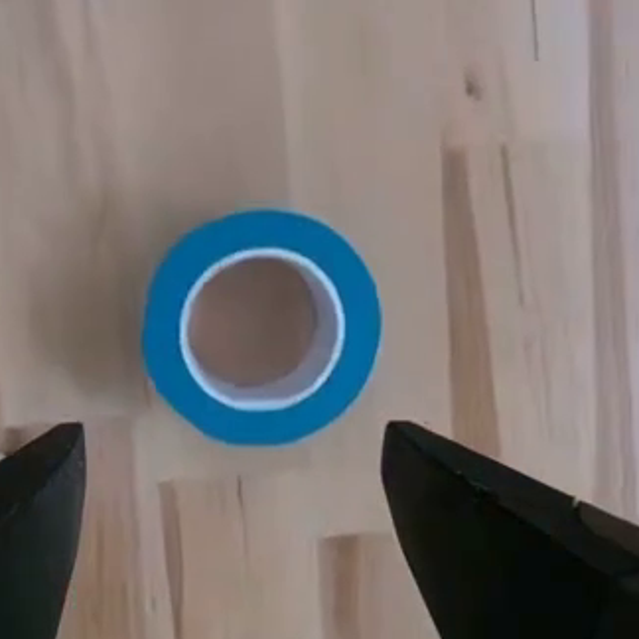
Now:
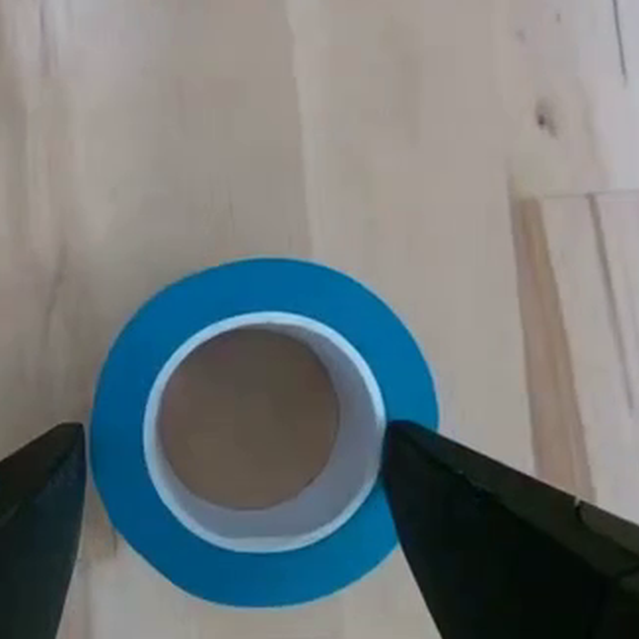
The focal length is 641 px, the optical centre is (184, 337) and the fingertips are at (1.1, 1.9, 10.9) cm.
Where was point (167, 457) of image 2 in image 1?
[194, 347]
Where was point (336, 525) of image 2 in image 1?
[309, 392]
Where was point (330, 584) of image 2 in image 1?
[303, 431]
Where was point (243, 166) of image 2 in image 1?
[239, 130]
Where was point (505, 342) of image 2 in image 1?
[432, 260]
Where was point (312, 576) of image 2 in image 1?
[291, 426]
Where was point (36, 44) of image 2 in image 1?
[80, 30]
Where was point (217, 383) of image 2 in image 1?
[226, 291]
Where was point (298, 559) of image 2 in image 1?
[283, 415]
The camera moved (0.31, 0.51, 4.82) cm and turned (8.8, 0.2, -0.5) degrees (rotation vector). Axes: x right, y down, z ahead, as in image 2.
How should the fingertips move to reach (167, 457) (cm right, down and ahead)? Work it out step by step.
Match in image 1: (194, 347)
Lens distortion: small, but the parallax is too slight for a reliable depth
Depth: about 12.7 cm
Right of the camera = (x - centre x) * depth / focal length = (167 - 184) * 12.7 / 641 = -0.3 cm
Down from the camera = (y - centre y) * depth / focal length = (457 - 337) * 12.7 / 641 = 2.4 cm
Offset = (right, down, depth) - fingertips = (-0.3, 2.4, 12.7) - (1.1, 1.9, 10.9) = (-1.4, 0.5, 1.8) cm
Between the fingers? maybe
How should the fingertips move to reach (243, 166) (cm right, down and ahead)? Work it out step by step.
Match in image 1: (239, 130)
Lens distortion: small
Corrected for the turn = (239, 130) rotated by (-8.8, -0.2, 0.5) degrees = (236, 235)
Shift in y = 235 - 166 = 69 px
Pixels from centre = 235 - 337 = -102 px
Depth = (focal length * move down - pixels from centre * move ahead) / shift = (641 * 0.51 - (-102) * 4.82) / 69 = (326.91 - (-491.64)) / 69 = 818.55 / 69 = 11.9 cm
Right of the camera = (x - centre x) * depth / focal length = (243 - 184) * 11.9 / 641 = 1.1 cm
Down from the camera = (y - centre y) * depth / focal length = (166 - 337) * 11.9 / 641 = -3.2 cm
Offset = (right, down, depth) - fingertips = (1.1, -3.2, 11.9) - (1.1, 1.9, 10.9) = (0.0, -5.1, 1.0) cm
Between the fingers? no
